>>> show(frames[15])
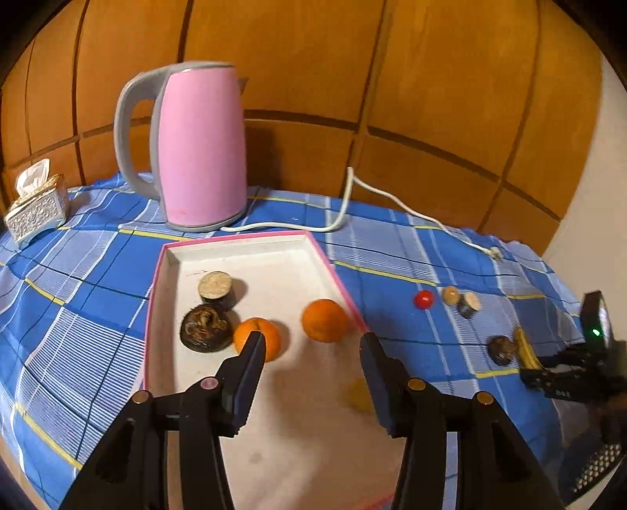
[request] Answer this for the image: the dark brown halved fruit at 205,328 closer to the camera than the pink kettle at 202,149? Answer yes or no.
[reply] yes
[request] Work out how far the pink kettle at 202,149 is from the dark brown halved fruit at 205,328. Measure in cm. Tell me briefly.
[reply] roughly 21.8 cm
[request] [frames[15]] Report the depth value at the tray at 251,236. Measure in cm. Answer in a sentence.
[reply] It's roughly 29.0 cm from the lens.
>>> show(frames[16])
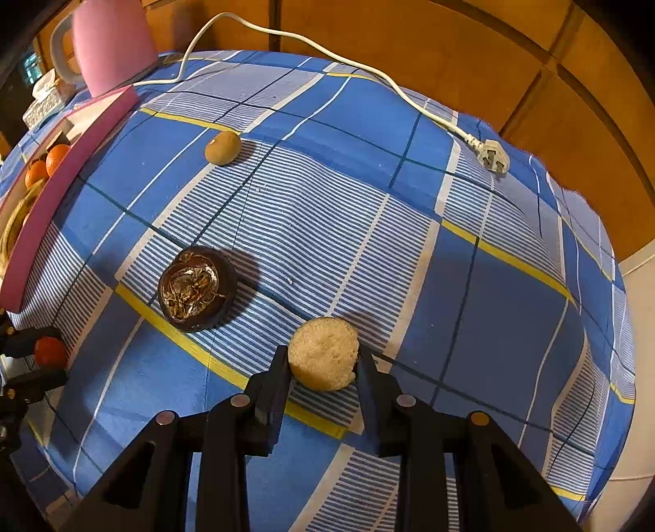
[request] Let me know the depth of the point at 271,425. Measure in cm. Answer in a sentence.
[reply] It's about 7.1 cm away.
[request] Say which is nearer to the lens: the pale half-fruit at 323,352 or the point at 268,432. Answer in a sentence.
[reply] The point at 268,432 sits closer.
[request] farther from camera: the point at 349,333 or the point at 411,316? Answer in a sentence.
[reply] The point at 411,316, it's more distant.
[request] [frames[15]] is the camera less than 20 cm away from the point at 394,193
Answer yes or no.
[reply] no
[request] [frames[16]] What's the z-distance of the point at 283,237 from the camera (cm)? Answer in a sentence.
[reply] It's roughly 15.1 cm from the lens.
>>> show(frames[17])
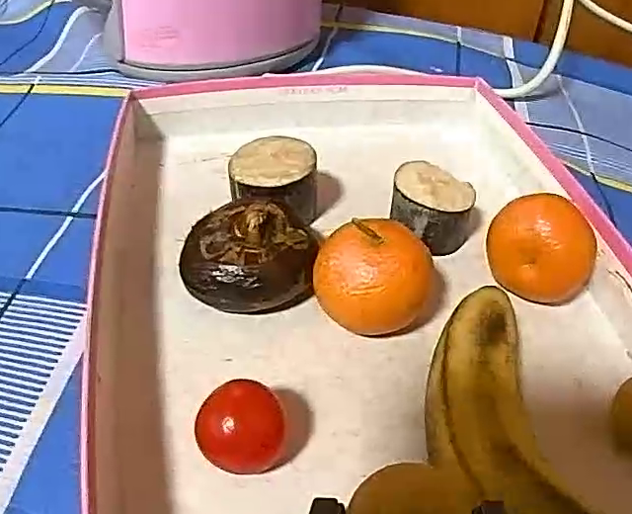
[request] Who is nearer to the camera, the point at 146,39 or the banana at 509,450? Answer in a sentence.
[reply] The banana at 509,450 is closest.
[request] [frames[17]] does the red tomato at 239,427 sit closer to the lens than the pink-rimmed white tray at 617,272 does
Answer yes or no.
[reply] yes
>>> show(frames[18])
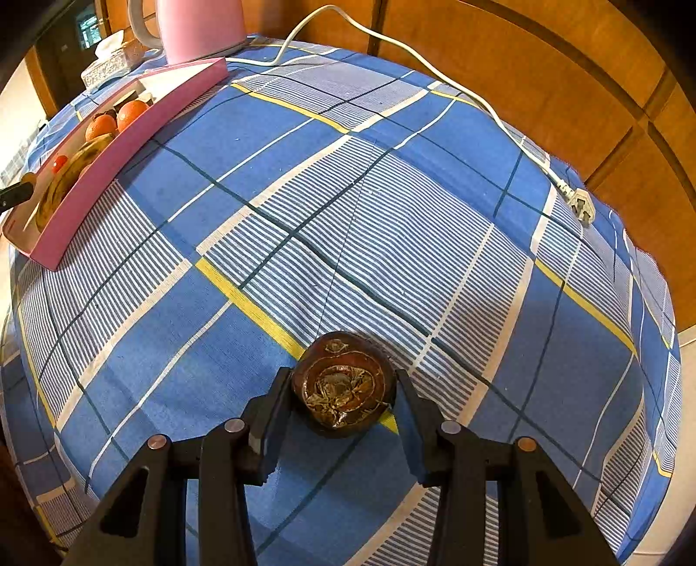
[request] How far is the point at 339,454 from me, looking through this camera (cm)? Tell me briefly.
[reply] 11.0 cm, roughly.
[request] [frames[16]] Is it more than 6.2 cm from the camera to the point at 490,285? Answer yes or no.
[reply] yes
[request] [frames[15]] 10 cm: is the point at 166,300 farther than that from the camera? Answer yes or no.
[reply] yes
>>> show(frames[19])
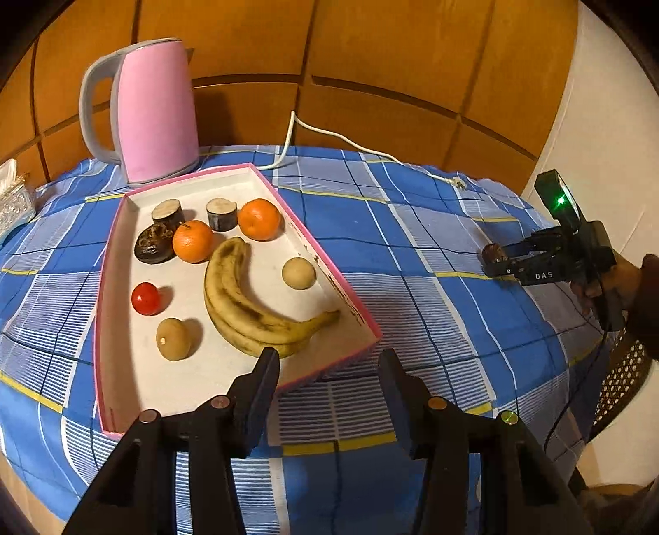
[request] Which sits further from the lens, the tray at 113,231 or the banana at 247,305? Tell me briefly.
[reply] Looks like the tray.
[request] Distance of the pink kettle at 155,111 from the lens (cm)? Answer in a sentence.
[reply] It's 22.8 cm away.
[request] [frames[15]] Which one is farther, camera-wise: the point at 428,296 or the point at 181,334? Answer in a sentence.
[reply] That's the point at 428,296.
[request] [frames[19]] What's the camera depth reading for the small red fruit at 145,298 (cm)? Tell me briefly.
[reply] Close to 15.6 cm.
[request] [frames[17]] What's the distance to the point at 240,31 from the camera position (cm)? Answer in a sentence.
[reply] The point at 240,31 sits about 34.3 cm away.
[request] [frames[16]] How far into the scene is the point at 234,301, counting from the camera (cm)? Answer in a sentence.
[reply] It's about 13.3 cm away.
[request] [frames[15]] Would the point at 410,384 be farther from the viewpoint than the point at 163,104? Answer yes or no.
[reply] no
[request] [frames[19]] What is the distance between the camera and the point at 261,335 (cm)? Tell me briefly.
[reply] Roughly 15.3 cm.
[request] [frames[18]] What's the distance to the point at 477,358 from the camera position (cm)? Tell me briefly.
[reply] Estimated at 13.4 cm.
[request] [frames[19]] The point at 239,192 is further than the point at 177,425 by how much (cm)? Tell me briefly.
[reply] Just about 24.3 cm.
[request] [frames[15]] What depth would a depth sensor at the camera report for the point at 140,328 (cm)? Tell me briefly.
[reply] Maybe 19.8 cm.
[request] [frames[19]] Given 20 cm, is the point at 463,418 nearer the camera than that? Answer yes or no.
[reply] yes
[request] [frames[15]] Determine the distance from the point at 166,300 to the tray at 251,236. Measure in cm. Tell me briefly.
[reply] Around 12.8 cm, point to point.
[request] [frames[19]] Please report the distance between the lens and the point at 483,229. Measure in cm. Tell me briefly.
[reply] Around 38.7 cm.
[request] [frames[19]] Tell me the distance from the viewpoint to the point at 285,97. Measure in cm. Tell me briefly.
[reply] Around 40.7 cm.
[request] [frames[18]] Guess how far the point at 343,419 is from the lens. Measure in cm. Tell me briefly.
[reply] Maybe 9.8 cm.
